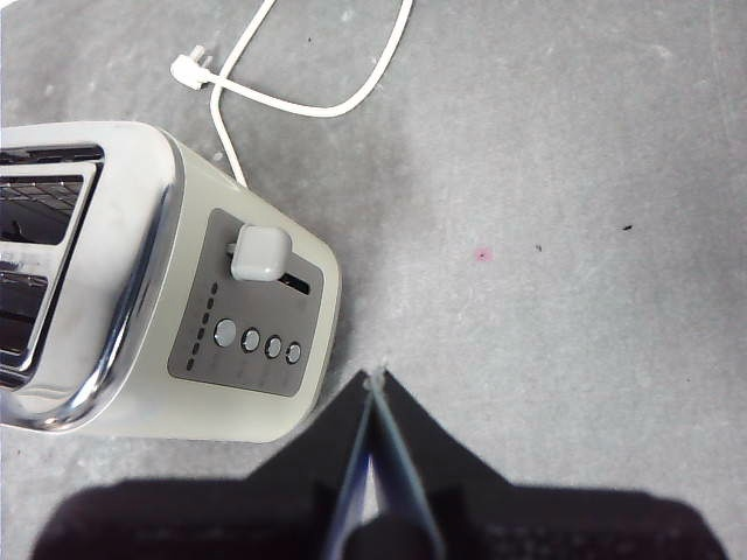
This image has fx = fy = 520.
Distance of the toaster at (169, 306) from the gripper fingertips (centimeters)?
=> 13.8 centimeters
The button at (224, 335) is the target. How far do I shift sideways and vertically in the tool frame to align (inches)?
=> 3.1 inches left, then 1.9 inches down
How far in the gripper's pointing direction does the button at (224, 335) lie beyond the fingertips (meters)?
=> 0.120 meters
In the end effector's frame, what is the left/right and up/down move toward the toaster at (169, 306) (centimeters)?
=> 9.4 centimeters left, then 2.4 centimeters down
